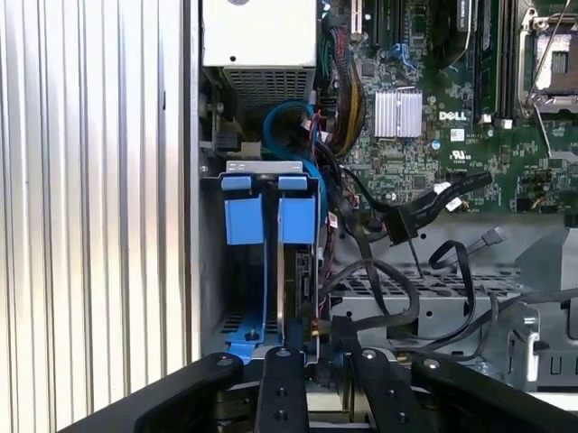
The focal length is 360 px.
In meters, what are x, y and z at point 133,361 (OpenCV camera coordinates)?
(-0.166, 0.149, 0.375)

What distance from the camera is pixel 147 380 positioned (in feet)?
1.23

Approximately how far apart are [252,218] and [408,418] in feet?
0.48

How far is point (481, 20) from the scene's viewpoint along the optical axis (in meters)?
0.32

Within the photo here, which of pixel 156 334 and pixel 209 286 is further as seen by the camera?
pixel 156 334

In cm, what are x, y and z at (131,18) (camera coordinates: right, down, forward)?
(-16.1, -20.6, 35.9)

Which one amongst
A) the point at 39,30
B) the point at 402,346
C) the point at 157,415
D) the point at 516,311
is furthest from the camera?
the point at 39,30

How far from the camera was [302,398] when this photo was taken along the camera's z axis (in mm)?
88

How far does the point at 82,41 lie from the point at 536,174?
18.51 inches

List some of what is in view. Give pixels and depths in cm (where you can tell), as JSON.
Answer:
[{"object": "dark plug", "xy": [340, 327]}, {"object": "disk", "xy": [294, 280], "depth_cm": 21.5}]

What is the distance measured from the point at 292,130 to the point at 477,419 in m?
0.23

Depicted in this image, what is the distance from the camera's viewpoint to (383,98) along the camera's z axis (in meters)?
0.33

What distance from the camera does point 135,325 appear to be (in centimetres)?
37.3

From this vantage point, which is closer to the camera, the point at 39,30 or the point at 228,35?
the point at 228,35

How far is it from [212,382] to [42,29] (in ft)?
1.38

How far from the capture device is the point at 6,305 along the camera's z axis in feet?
1.22

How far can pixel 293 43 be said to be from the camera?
193 mm

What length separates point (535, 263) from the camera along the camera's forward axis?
29.3 centimetres
